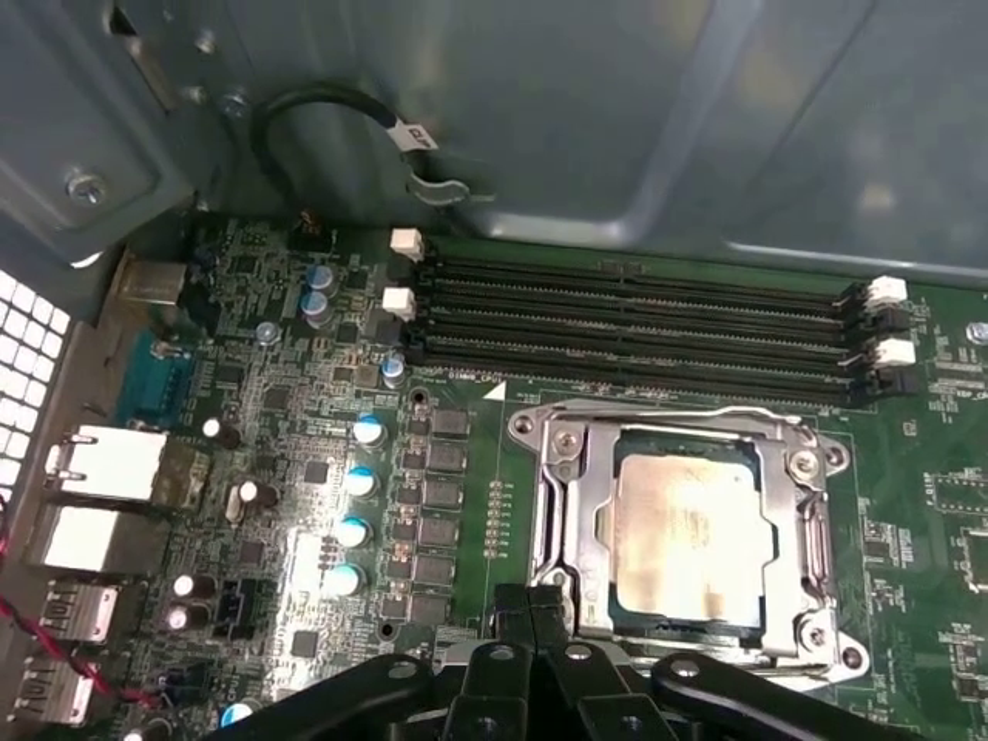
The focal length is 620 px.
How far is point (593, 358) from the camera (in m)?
0.190
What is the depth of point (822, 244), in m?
0.193
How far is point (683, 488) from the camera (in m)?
0.171
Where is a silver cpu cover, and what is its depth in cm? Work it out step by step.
Position in the image: (681, 533)
Opposite edges: (532, 537), (830, 551)
Size in pixels = sqrt((830 - 532)**2 + (551 - 537)**2) = 298 px
True size ~ 8.3 cm
Distance = focal length * true size / size in pixels = 620 * 8.3 / 298 = 17.3 cm
